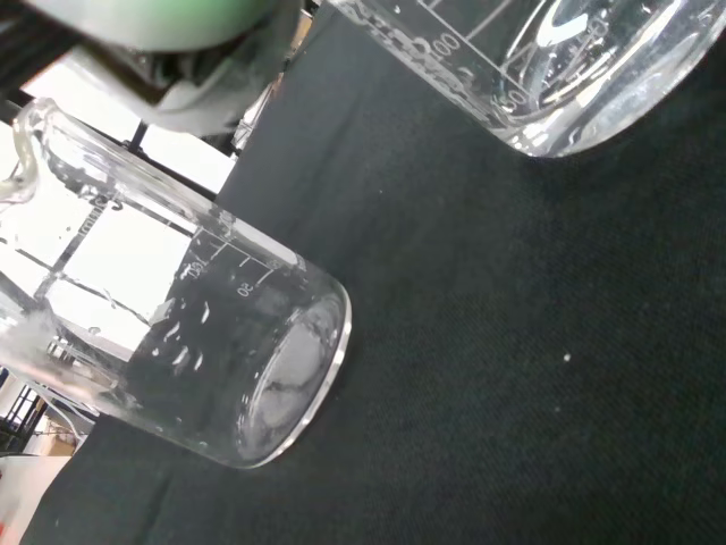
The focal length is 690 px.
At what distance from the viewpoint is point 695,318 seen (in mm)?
96

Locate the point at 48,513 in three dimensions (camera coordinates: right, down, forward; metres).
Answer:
(-0.183, 0.139, 0.403)

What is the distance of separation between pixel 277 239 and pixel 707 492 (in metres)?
0.249

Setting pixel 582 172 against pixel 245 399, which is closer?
pixel 582 172

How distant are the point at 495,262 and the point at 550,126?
0.030 metres

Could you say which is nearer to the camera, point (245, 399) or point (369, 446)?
point (369, 446)

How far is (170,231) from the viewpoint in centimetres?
17.1

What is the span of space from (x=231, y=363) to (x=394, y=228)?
2.49 inches

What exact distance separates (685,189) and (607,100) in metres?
0.029

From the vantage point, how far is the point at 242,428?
0.585ft

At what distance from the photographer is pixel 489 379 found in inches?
5.01

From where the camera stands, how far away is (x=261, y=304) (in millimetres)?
179

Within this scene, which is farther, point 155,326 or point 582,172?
point 155,326

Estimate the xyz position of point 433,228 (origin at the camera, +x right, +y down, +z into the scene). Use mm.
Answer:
(18, -12, 182)

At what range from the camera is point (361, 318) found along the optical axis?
189 millimetres

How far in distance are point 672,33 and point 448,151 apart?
0.274 ft

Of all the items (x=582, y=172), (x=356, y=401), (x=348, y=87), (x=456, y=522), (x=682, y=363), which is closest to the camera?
(x=682, y=363)

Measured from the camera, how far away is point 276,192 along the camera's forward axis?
37.0 cm

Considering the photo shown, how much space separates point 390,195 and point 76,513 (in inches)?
9.43

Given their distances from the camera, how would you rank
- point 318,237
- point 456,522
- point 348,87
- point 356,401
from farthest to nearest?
point 348,87, point 318,237, point 356,401, point 456,522

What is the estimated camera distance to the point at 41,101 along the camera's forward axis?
0.170 m

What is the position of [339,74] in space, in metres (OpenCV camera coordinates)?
(-0.015, -0.113, 0.394)

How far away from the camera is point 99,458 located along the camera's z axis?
373mm
